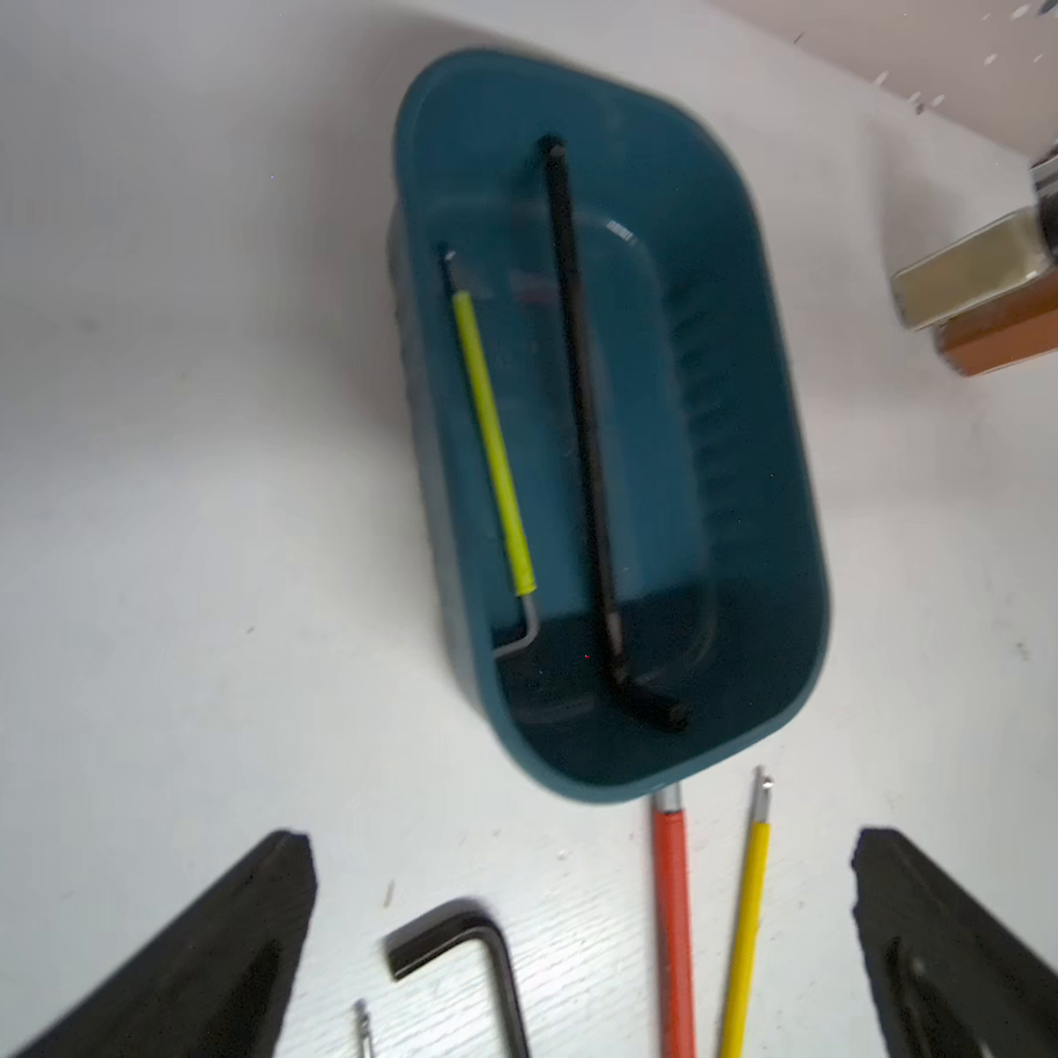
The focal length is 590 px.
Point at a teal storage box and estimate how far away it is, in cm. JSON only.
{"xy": [711, 497], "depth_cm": 30.2}
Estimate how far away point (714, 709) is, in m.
0.25
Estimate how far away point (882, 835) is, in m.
0.09
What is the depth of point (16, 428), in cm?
18.0
